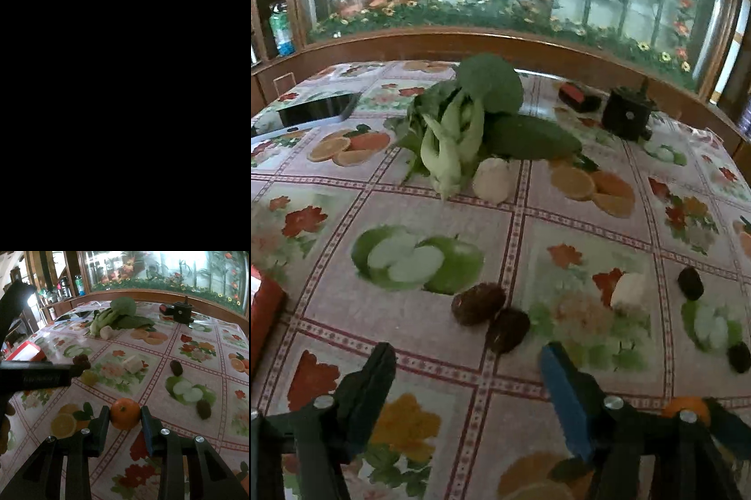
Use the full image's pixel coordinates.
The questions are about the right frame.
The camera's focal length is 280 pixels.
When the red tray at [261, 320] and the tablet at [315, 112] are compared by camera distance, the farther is the tablet.
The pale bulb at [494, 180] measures 2.7 centimetres across.
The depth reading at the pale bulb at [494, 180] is 18.3 centimetres.
